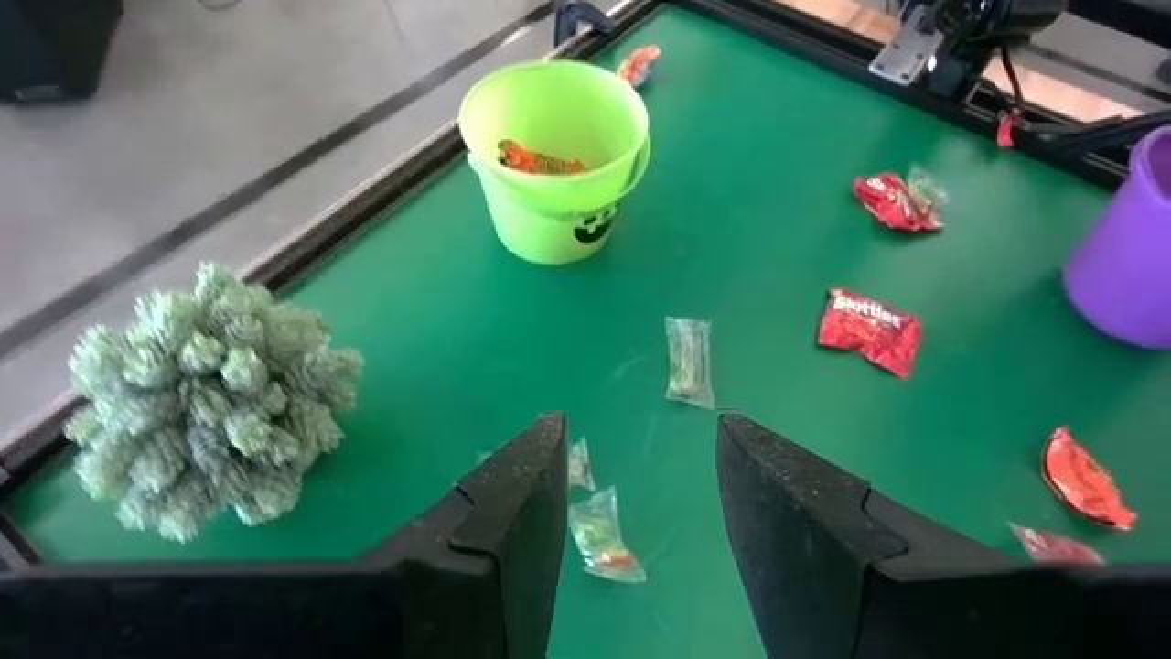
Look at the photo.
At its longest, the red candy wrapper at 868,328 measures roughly 8.0 cm.
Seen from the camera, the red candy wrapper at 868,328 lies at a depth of 49.8 cm.
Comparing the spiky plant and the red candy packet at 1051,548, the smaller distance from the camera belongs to the spiky plant.
